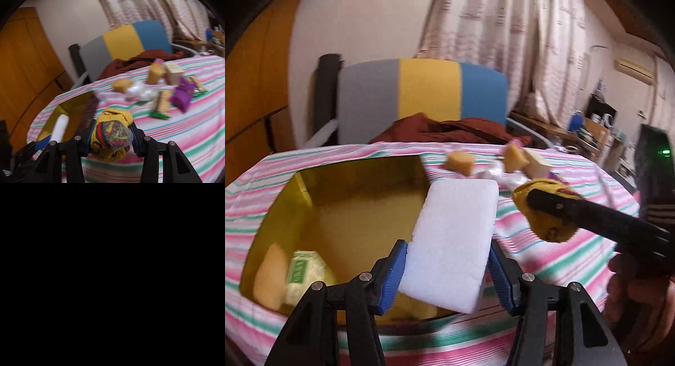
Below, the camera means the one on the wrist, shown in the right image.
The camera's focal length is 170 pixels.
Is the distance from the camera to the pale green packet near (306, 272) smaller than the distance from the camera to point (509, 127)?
yes

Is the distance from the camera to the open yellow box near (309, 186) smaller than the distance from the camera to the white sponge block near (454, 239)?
no

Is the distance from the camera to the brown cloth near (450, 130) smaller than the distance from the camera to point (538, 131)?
yes

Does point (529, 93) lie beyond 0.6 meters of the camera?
yes

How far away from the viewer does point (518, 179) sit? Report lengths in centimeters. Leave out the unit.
31.2

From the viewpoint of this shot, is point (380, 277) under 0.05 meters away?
no

